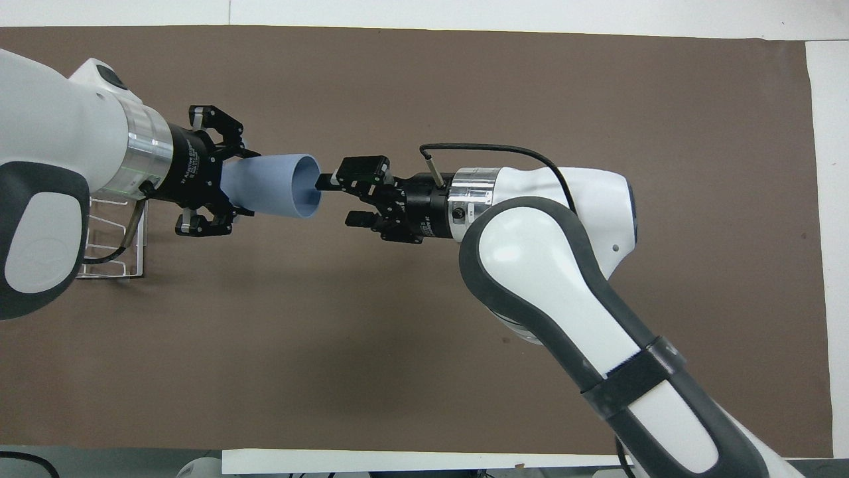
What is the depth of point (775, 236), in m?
0.850
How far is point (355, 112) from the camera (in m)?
0.876
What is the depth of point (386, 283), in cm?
84.4
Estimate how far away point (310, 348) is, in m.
0.836
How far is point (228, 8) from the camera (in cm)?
88.8
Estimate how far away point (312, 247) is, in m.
0.849
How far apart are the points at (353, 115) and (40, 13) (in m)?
0.656
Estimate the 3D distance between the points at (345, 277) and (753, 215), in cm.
77.6
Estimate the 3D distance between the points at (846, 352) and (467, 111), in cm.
83.5
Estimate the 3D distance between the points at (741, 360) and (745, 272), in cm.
16.3
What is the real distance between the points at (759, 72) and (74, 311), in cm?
138.1
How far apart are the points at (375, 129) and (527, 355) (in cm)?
51.6
